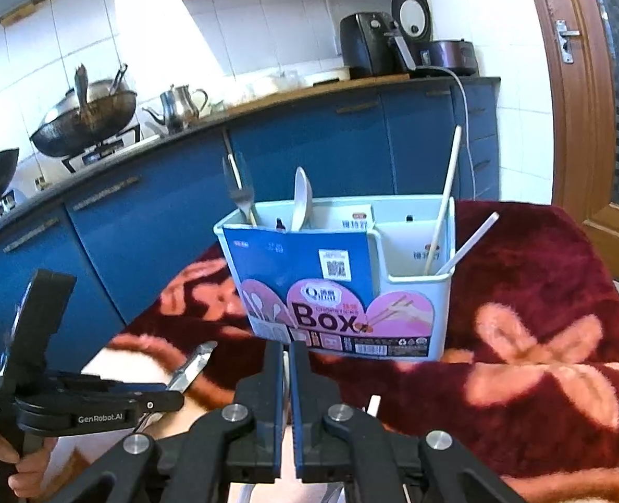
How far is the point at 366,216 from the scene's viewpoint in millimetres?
260

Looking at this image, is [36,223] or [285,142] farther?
[285,142]

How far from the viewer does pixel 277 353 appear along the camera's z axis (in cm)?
10.9

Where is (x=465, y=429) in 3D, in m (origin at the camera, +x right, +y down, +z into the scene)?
(0.107, 0.116, 0.171)

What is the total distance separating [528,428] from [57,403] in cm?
29.4

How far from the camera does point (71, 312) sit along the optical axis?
562mm

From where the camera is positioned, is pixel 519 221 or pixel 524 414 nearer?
pixel 524 414

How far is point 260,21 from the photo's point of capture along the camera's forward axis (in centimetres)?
102.3

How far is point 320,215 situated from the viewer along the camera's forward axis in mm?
277

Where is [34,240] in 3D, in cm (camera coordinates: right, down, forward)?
(-56.2, -3.2, 47.6)

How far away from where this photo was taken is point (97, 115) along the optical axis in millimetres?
570

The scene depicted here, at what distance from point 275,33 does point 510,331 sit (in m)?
1.302

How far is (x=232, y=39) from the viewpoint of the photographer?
39.35 inches

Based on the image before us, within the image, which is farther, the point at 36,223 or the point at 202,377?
the point at 36,223

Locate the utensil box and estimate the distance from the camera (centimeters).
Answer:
[334, 272], 21.9 centimeters

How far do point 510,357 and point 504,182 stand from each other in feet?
4.632

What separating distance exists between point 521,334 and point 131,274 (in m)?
0.701

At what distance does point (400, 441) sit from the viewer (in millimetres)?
71
